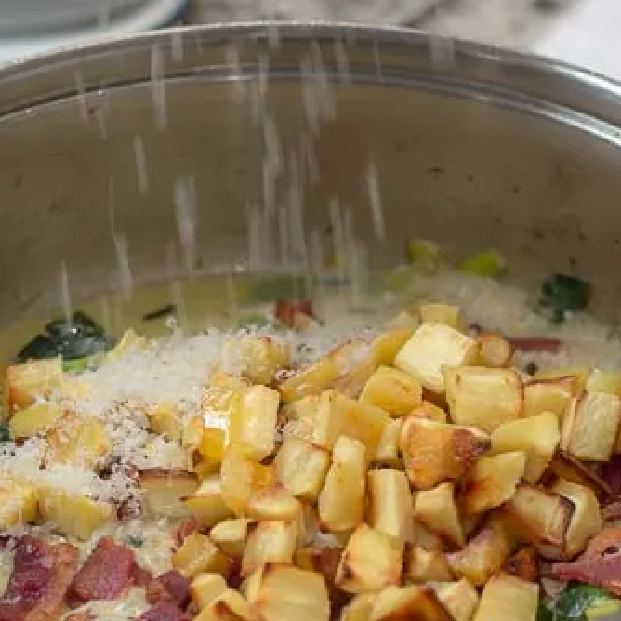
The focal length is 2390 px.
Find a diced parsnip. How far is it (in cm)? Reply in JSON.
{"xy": [344, 488], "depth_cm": 57.5}
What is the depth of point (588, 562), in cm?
57.6
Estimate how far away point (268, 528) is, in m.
0.566
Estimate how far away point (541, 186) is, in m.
0.665
